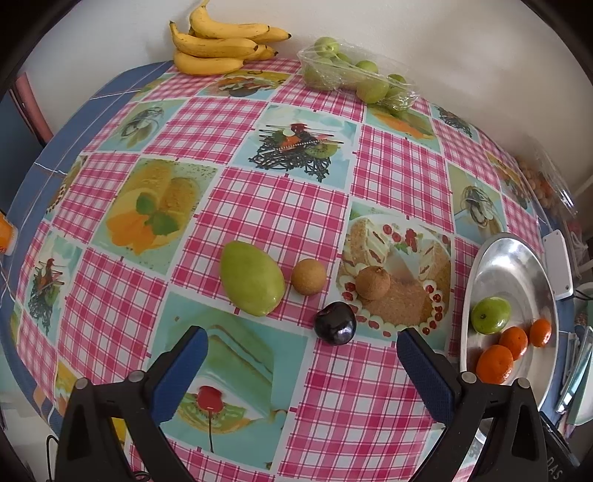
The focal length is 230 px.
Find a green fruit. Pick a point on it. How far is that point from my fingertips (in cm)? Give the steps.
Where the fingertips would meet: pixel (300, 320), depth ≈ 13.1 cm
Green fruit: pixel (252, 278), depth ≈ 13.4 cm
Ahead = object depth − fingertip depth = 13.4 − 13.1 = 0.3 cm
Right of the fingertips ≈ -2.9 cm
Down from the fingertips ≈ -2.4 cm
Total distance = √(ahead² + right² + down²) = √(0.3² + (-2.9)² + (-2.4)²) = 3.8 cm
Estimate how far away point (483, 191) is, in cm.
23.3
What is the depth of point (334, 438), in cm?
12.9
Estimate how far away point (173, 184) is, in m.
0.190
